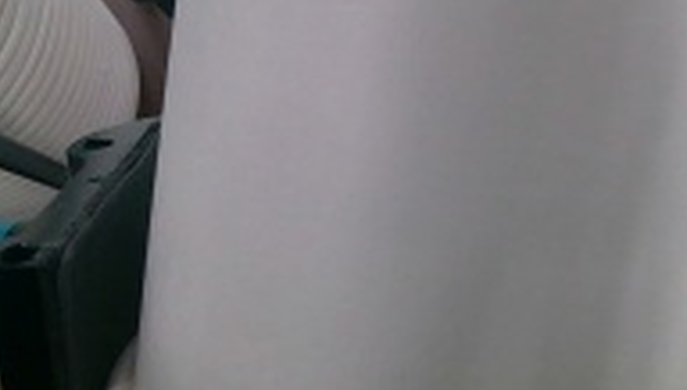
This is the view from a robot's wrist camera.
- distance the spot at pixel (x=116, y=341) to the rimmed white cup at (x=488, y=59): 4.7 cm.
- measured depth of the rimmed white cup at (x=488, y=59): 5.4 cm.
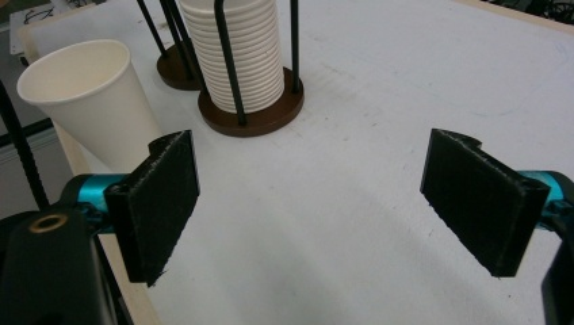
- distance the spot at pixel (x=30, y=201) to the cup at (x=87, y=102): 119.4 cm.
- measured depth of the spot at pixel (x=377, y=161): 24.1 cm.
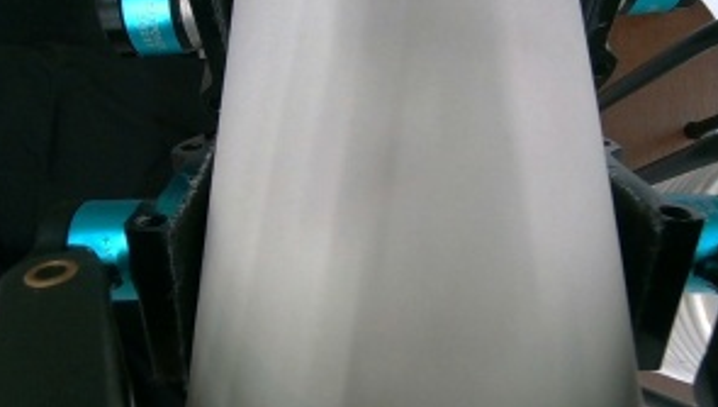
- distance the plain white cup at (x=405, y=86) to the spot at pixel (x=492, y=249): 2.1 cm.
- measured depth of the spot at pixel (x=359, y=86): 6.2 cm.
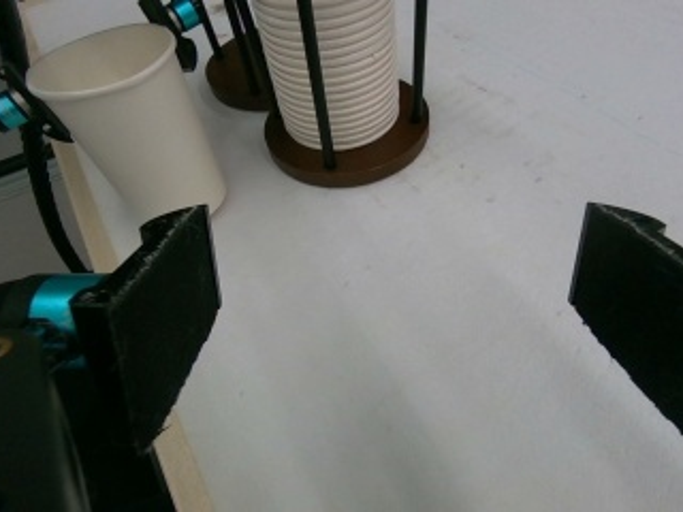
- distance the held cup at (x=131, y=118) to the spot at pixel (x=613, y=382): 23.6 cm.
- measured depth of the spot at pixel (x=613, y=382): 18.5 cm.
